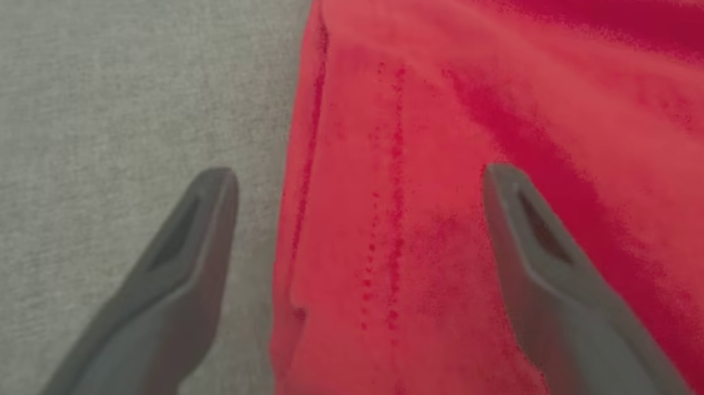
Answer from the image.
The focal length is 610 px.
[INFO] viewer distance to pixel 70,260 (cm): 13.1
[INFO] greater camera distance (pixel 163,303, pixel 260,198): pixel 260,198
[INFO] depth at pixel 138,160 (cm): 14.7
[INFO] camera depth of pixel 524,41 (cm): 15.3
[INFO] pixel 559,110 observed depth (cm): 13.4
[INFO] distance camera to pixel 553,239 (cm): 8.7
